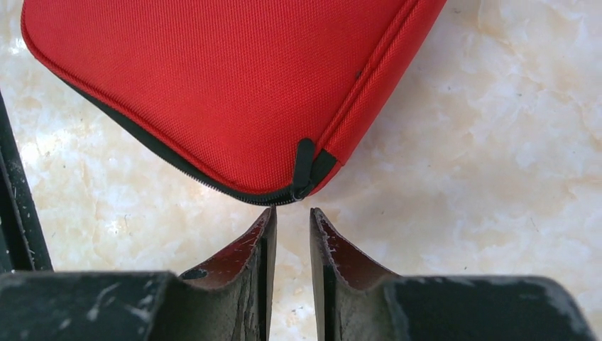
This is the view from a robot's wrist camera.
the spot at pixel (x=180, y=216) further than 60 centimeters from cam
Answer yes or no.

No

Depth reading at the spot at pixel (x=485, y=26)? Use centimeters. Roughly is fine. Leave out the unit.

25

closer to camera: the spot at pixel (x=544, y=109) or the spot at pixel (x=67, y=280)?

spot at pixel (x=67, y=280)

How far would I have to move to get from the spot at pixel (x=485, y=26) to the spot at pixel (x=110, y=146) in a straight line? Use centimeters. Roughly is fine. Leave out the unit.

35

